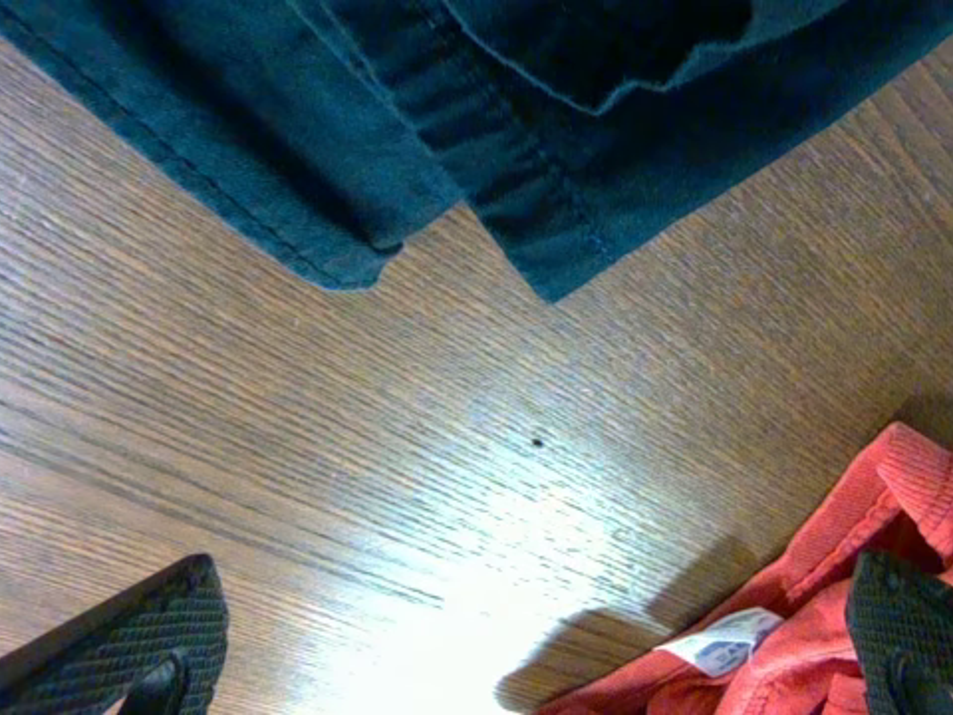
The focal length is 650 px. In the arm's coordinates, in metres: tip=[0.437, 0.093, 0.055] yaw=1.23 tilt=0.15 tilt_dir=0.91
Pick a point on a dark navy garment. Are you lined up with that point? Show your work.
Dark navy garment: pixel (338, 116)
Where the gripper would land: (498, 372)
Error right in the image: about -0.024 m
Error up in the image: about 0.062 m
Image right, in the arm's axes = (cos(yaw), sin(yaw)) = (cos(1.23), sin(1.23)) = (0.334, 0.942)
Image up, in the arm's axes = (-sin(yaw), cos(yaw)) = (-0.942, 0.334)
Move = error right * image right + error up * image up = -0.024 * (0.334, 0.942) + 0.062 * (-0.942, 0.334) = (-0.066, -0.002) m
New position = tip + move = (0.437, 0.093) + (-0.066, -0.002) = (0.371, 0.091) m
Distance to move = sqrt((-0.066)^2 + (-0.002)^2) = 0.066 m
Lined up (within 0.02 m)? 0.066 >= 0.02, so no
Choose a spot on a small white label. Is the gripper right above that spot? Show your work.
Small white label: pixel (713, 648)
Where the gripper would land: (498, 372)
Error right in the image: about 0.065 m
Error up in the image: about -0.102 m
Image right, in the arm's axes = (cos(yaw), sin(yaw)) = (cos(1.23), sin(1.23)) = (0.334, 0.942)
Image up, in the arm's axes = (-sin(yaw), cos(yaw)) = (-0.942, 0.334)
Move = error right * image right + error up * image up = 0.065 * (0.334, 0.942) + (-0.102) * (-0.942, 0.334) = (0.118, 0.027) m
New position = tip + move = (0.437, 0.093) + (0.118, 0.027) = (0.555, 0.120) m
Distance to move = sqrt(0.118^2 + 0.027^2) = 0.121 m
Lined up (within 0.02 m)? 0.121 >= 0.02, so no
